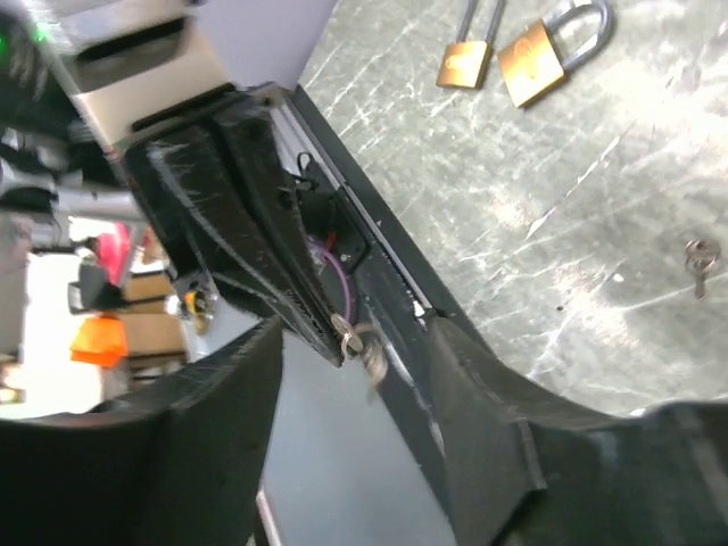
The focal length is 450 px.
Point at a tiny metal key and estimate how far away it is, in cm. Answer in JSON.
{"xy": [701, 250], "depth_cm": 32.2}
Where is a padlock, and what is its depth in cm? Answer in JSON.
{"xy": [466, 57], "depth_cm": 48.2}
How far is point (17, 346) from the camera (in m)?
0.840
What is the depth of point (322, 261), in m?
0.642
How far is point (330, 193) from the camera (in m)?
0.649
